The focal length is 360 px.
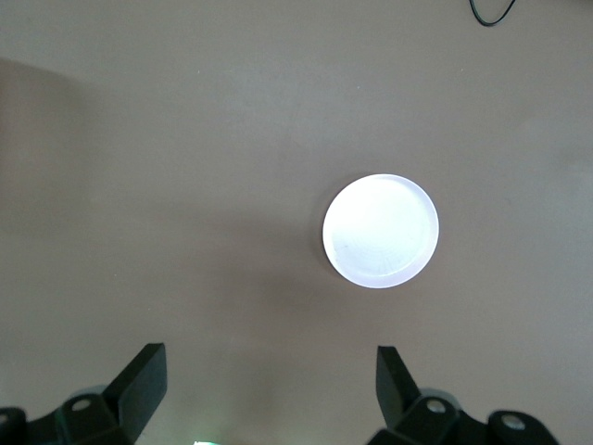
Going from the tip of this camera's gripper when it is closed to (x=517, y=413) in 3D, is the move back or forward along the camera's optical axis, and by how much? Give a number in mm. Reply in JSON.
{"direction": "back", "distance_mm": 65}

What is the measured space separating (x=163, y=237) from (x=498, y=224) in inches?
21.72

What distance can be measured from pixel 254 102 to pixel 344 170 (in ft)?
0.569

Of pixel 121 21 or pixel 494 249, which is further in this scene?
pixel 494 249

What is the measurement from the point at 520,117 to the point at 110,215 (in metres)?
0.670

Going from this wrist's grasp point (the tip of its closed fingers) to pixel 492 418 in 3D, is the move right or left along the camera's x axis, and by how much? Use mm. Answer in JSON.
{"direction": "right", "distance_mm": 65}

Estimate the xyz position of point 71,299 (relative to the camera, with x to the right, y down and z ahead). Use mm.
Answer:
(-383, 128, 599)

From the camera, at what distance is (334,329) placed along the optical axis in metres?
0.622

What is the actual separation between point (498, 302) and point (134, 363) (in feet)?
2.107

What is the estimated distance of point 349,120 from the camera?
0.555 metres

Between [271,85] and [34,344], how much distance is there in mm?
593

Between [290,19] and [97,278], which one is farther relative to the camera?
[97,278]

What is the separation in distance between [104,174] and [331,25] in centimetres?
41.7

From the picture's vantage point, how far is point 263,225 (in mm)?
583

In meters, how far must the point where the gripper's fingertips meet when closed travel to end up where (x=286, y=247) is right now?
0.428

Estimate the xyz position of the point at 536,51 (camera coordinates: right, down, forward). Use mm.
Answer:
(362, -263, 541)

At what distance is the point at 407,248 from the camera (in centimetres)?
58.9

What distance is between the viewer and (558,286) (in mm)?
616

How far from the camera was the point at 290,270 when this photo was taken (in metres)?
0.599

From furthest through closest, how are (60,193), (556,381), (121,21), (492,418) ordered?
(556,381), (60,193), (121,21), (492,418)

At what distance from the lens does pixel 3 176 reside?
0.558m

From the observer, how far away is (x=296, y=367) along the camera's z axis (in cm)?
63.4

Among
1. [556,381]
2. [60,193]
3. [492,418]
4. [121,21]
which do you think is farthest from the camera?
[556,381]

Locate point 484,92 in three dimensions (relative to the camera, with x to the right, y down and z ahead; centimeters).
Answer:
(28.7, -20.4, 55.1)

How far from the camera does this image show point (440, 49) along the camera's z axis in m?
0.538

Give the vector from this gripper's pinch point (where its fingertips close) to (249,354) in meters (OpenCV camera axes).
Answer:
(-0.075, 0.169, 0.463)

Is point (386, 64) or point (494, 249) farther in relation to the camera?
point (494, 249)
